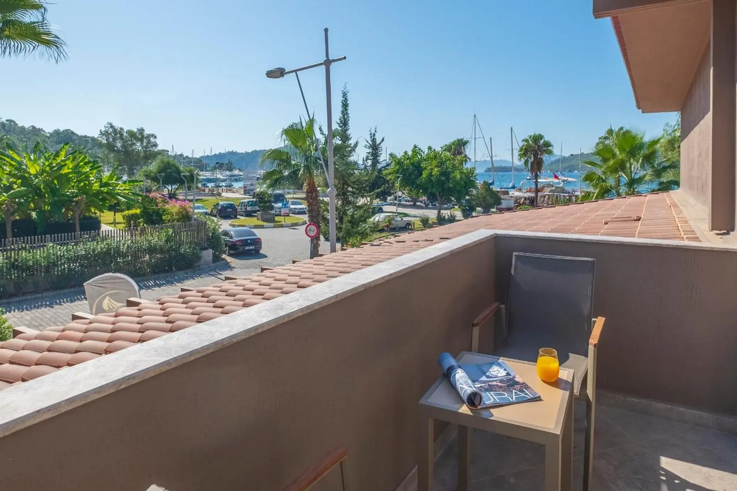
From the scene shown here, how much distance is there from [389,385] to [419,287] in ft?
2.24

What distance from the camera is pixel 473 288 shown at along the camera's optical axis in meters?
4.24

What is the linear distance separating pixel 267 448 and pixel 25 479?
0.97m

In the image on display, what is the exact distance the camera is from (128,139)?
56467 millimetres

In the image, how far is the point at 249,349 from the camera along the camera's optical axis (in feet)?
6.28

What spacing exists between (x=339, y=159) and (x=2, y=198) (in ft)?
43.9

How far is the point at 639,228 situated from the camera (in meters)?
5.26

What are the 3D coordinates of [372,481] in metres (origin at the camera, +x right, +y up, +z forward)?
(0.02, -1.34, 2.82)

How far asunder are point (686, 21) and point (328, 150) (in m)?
11.4

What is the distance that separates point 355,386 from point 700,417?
3055 millimetres

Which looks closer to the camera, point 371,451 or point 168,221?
point 371,451

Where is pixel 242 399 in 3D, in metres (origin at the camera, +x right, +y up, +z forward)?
(-0.48, -0.59, 1.89)

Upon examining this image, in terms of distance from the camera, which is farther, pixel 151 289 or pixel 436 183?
pixel 436 183

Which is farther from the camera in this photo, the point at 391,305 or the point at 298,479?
the point at 391,305

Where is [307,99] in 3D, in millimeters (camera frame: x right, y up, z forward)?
(-2064, 4887, 16312)

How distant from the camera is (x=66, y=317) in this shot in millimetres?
13332

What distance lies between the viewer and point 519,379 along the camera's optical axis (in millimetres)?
2873

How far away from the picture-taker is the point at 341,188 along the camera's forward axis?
2195 centimetres

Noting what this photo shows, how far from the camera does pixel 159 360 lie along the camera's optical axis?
1.53m

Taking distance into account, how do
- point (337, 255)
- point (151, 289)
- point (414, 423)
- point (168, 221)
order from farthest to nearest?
1. point (168, 221)
2. point (151, 289)
3. point (337, 255)
4. point (414, 423)

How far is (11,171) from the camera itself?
18963 millimetres

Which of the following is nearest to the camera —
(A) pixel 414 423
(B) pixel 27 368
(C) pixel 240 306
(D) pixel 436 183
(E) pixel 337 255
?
(B) pixel 27 368

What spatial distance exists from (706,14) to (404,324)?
16.1 ft
